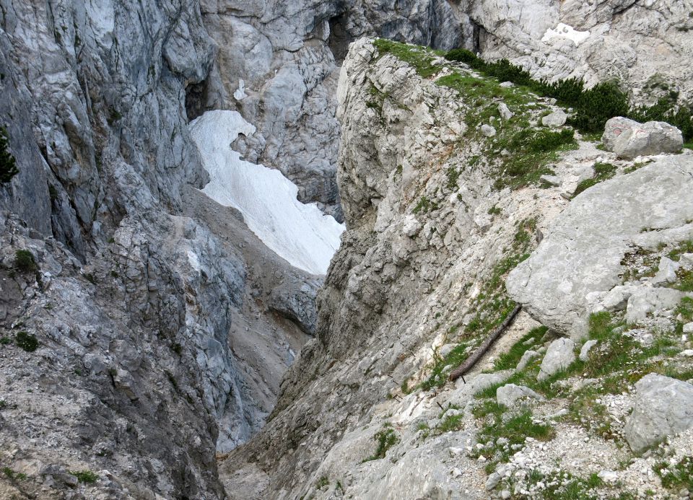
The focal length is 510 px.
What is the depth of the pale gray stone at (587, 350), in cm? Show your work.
Opposite edges: (594, 339), (581, 360)
Actual size ~ 40.4 cm
Apparent size = sqrt((594 - 581)**2 + (360 - 339)**2) = 25 px
Distance from the camera = focal length * actual size / apparent size = 510 * 40.4 / 25 = 824.2 cm
